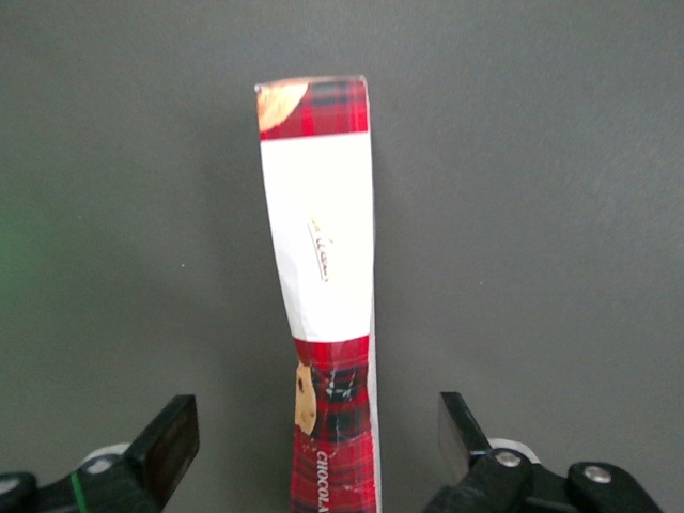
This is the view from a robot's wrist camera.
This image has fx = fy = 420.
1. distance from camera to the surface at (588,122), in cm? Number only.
21.8
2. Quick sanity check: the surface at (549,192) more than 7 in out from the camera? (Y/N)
Y
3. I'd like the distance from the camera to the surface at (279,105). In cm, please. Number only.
14.0
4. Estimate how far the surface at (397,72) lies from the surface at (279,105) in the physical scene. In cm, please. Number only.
10.3
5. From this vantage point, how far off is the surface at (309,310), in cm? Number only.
15.3
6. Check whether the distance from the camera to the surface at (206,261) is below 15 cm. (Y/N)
N
